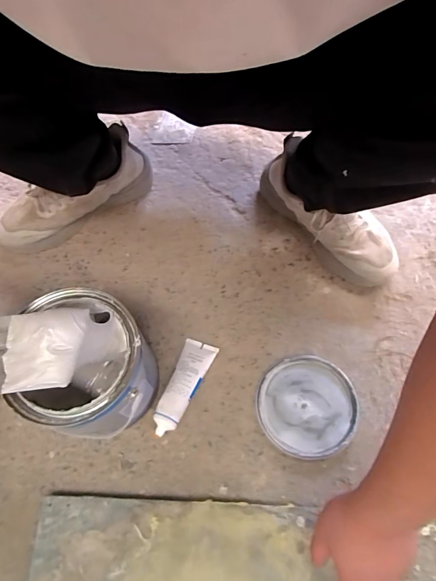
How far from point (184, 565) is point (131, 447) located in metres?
0.158

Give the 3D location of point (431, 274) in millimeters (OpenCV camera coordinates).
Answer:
(375, -27, 636)

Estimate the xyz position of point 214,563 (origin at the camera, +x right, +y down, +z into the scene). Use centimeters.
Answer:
(-0.4, 33.8, 42.9)

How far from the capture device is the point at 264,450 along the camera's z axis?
49.4cm

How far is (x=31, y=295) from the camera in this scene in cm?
59.1

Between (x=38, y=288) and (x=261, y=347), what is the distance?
38.1 centimetres

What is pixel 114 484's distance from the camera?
18.73 inches

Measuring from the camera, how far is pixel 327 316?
1.897 ft

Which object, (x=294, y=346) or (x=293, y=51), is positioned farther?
(x=294, y=346)

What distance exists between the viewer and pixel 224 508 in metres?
0.454

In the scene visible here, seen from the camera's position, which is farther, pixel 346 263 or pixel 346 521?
pixel 346 263

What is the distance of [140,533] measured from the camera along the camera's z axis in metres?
0.438

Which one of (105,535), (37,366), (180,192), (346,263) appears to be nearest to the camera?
(37,366)

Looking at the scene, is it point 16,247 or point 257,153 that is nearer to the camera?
point 16,247

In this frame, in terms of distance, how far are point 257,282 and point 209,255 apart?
0.313 ft

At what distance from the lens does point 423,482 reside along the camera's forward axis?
0.258 metres

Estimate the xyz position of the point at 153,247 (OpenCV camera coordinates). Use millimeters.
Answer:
(-113, -75, 632)

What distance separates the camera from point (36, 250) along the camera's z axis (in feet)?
2.043

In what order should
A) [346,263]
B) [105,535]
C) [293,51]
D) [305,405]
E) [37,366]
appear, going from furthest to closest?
[346,263] → [305,405] → [105,535] → [37,366] → [293,51]

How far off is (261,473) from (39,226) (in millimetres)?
515

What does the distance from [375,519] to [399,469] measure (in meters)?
0.067

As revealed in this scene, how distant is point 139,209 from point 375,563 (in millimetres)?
598

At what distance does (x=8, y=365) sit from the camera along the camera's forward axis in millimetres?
334
